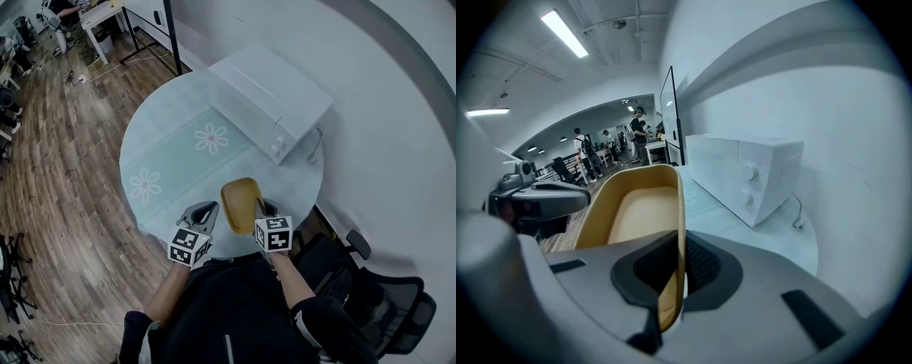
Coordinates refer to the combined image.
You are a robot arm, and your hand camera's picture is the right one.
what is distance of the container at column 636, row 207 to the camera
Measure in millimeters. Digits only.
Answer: 153
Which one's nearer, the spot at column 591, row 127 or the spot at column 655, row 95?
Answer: spot at column 655, row 95
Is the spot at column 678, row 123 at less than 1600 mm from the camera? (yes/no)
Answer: yes
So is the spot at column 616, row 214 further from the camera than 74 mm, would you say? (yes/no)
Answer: yes
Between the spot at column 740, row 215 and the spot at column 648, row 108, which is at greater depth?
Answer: spot at column 648, row 108
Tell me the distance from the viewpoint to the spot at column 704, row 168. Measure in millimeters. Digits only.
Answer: 456
